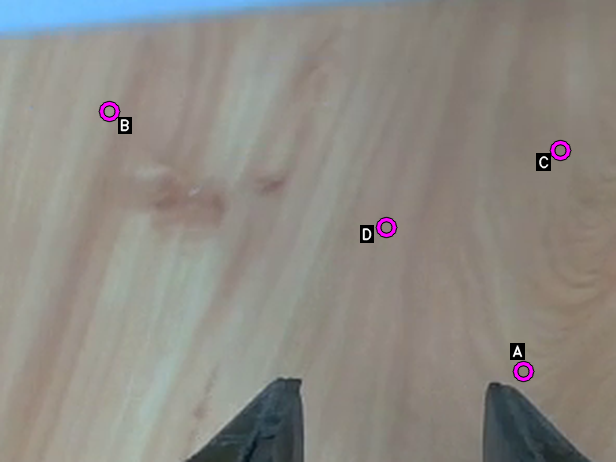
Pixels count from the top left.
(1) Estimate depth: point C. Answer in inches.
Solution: It's about 9.6 in away.
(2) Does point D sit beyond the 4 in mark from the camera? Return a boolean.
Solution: true
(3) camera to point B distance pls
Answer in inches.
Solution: Somewhere near 11.9 in.
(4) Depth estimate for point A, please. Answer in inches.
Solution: 9.8 in.
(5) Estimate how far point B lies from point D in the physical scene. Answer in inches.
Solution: Estimated: 4.0 in.
